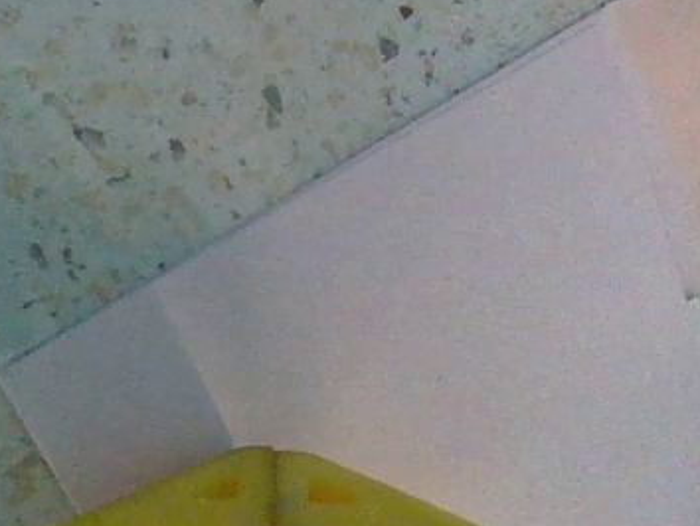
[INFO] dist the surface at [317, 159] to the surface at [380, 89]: 14 mm.
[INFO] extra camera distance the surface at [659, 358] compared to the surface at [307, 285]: 34 mm.
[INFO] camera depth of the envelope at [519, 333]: 119 mm.
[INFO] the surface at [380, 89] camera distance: 107 mm.
